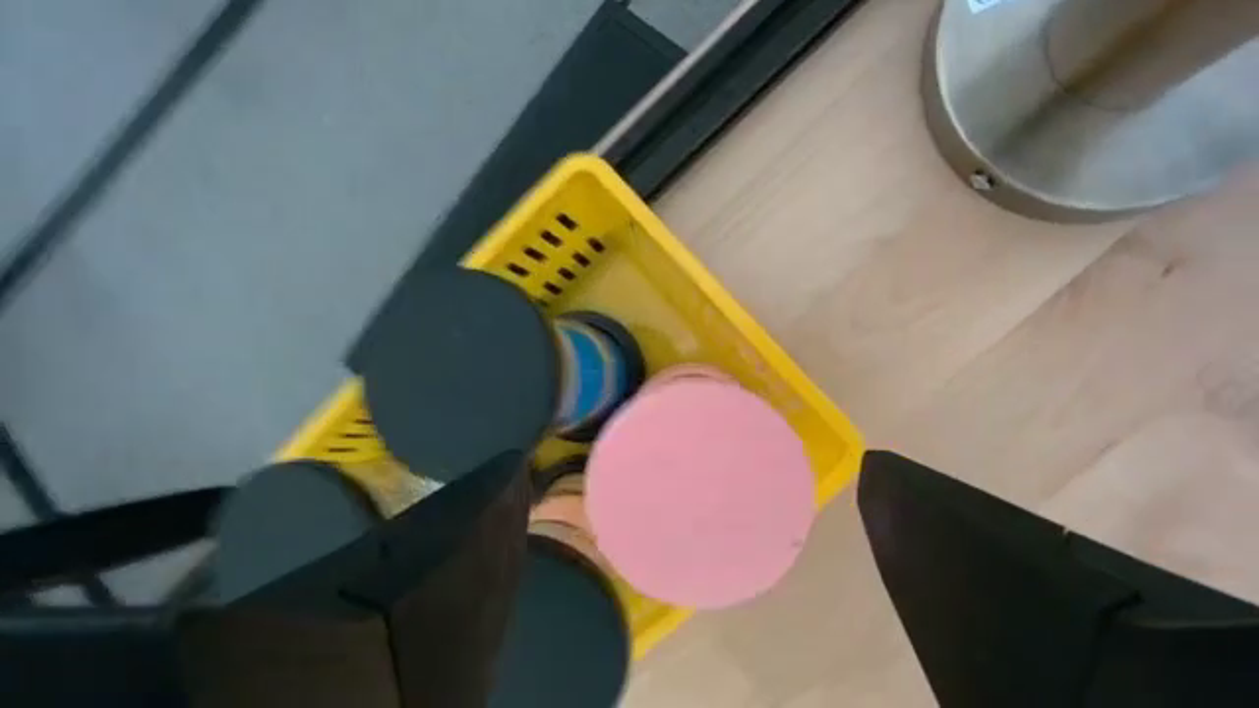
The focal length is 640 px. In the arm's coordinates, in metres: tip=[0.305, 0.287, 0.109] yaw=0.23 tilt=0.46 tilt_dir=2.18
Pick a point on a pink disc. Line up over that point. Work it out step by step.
Pink disc: pixel (699, 488)
Going straight down, the gripper lands at: (708, 456)
Error right in the image: about -0.002 m
Error up in the image: about -0.007 m
Image right, in the arm's axes = (cos(yaw), sin(yaw)) = (cos(0.23), sin(0.23)) = (0.974, 0.228)
Image up, in the arm's axes = (-sin(yaw), cos(yaw)) = (-0.228, 0.974)
Move = error right * image right + error up * image up = -0.002 * (0.974, 0.228) + (-0.007) * (-0.228, 0.974) = (0.000, -0.007) m
Target = tip + move = (0.305, 0.287) + (0.000, -0.007) = (0.305, 0.280) m
Length of the move = sqrt(0.000^2 + (-0.007)^2) = 0.007 m
Lined up before the move (within 0.02 m)? 0.007 < 0.02, so yes
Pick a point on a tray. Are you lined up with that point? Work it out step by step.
Tray: pixel (573, 236)
Going straight down, the gripper lands at: (708, 456)
Error right in the image: about -0.044 m
Error up in the image: about 0.065 m
Image right, in the arm's axes = (cos(yaw), sin(yaw)) = (cos(0.23), sin(0.23)) = (0.974, 0.228)
Image up, in the arm's axes = (-sin(yaw), cos(yaw)) = (-0.228, 0.974)
Move = error right * image right + error up * image up = -0.044 * (0.974, 0.228) + 0.065 * (-0.228, 0.974) = (-0.058, 0.053) m
Target = tip + move = (0.305, 0.287) + (-0.058, 0.053) = (0.247, 0.340) m
Length of the move = sqrt((-0.058)^2 + 0.053^2) = 0.079 m
Lined up (within 0.02 m)? 0.079 >= 0.02, so no
